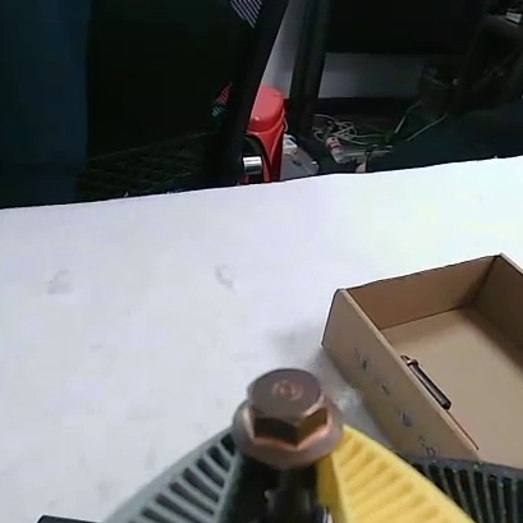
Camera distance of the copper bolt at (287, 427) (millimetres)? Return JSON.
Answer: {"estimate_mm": 109}
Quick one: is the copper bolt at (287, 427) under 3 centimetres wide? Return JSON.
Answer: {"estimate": true}
